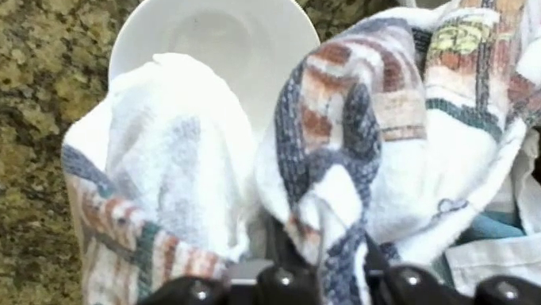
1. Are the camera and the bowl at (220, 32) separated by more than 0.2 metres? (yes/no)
Yes
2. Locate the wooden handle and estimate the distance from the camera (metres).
The camera can't see the wooden handle from here.
